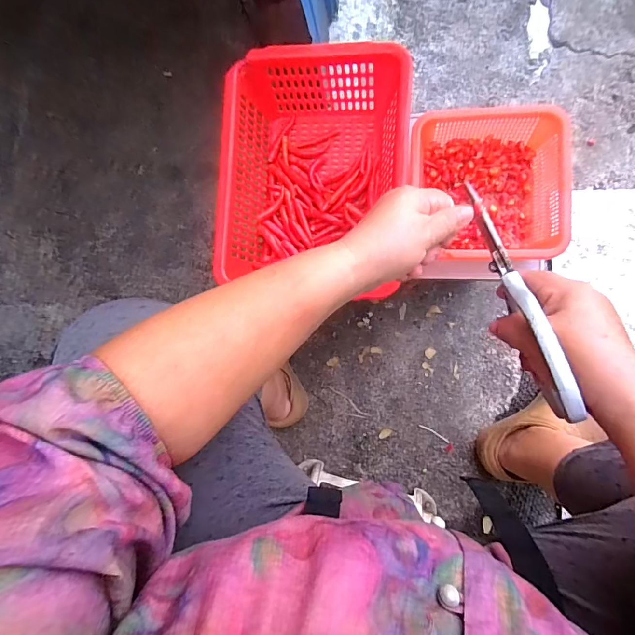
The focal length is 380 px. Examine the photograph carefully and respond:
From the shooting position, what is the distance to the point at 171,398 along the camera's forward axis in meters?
0.24

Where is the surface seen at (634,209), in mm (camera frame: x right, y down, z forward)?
(563, -192, 654)

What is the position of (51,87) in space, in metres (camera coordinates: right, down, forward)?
(-0.581, -0.504, 0.856)

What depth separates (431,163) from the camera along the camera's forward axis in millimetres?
484

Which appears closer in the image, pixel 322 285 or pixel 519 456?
pixel 322 285

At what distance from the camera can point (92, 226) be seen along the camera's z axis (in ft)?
2.68

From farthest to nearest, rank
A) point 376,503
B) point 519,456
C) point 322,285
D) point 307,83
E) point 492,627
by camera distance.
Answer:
point 519,456, point 307,83, point 376,503, point 322,285, point 492,627

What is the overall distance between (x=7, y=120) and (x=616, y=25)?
4.089 feet

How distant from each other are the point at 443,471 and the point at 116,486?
622 mm

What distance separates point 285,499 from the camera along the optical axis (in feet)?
1.26

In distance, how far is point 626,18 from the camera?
2.227 ft

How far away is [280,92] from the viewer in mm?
497

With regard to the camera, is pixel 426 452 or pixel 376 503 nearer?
pixel 376 503

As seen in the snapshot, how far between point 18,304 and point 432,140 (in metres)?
0.90

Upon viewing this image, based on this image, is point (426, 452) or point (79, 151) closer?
point (426, 452)

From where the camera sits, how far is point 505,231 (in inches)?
18.80

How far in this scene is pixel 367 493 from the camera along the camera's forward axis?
38.7 cm

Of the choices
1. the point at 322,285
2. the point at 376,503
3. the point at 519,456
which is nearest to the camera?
the point at 322,285

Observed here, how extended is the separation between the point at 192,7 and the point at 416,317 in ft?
2.63

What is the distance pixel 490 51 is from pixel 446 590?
2.843 ft

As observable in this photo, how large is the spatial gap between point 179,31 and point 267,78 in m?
0.52

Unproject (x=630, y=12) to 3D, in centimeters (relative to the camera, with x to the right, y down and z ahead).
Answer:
(58.1, -56.5, 67.6)

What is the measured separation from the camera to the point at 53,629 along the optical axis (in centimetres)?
15.5
